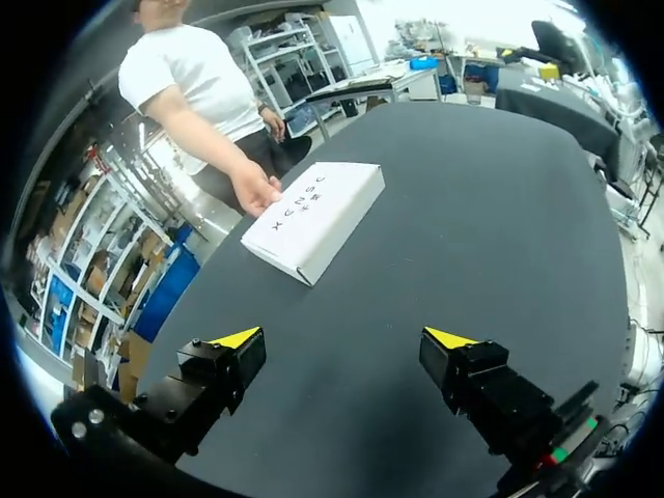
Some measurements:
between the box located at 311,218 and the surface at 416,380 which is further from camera The box located at 311,218.
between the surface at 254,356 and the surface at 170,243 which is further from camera The surface at 170,243.
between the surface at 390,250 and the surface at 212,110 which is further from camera The surface at 212,110.
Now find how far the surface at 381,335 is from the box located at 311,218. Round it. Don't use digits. Eighteen centimetres.
